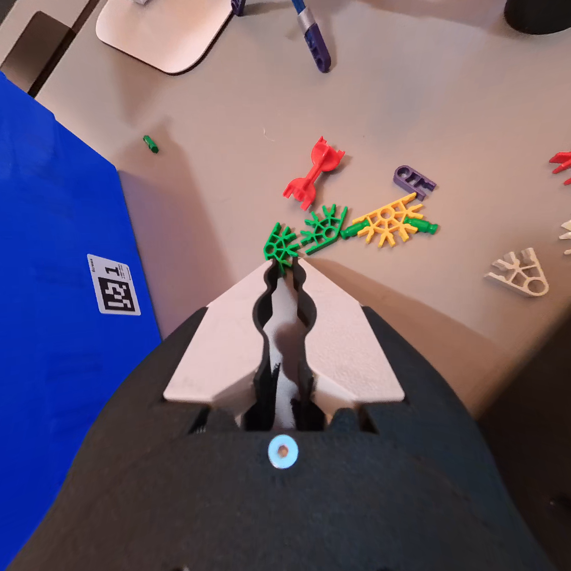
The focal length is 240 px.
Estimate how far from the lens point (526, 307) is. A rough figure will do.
Estimated at 12cm.
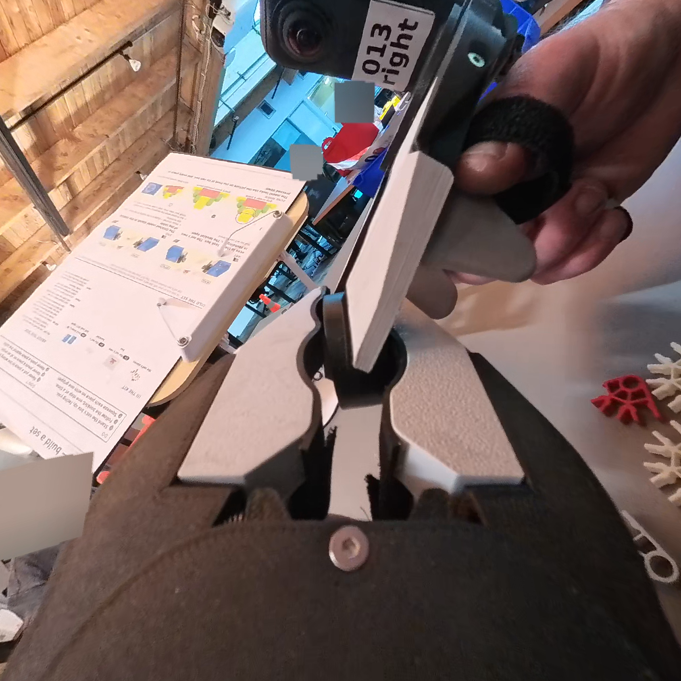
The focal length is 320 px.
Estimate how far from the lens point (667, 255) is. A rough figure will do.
Estimated at 17cm.
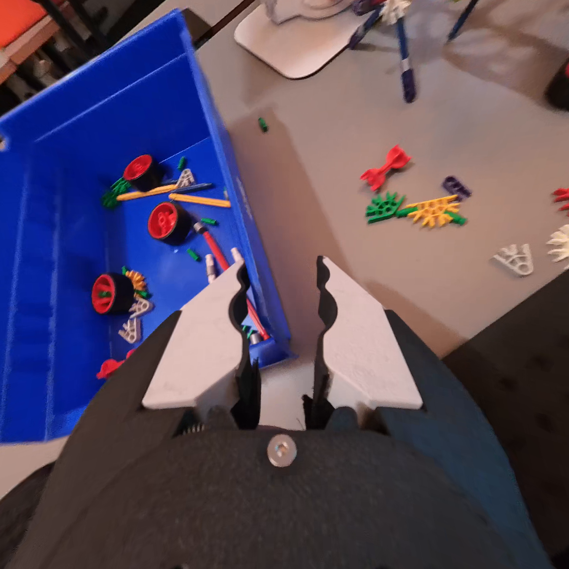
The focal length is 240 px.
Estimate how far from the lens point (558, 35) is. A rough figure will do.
Estimated at 21cm.
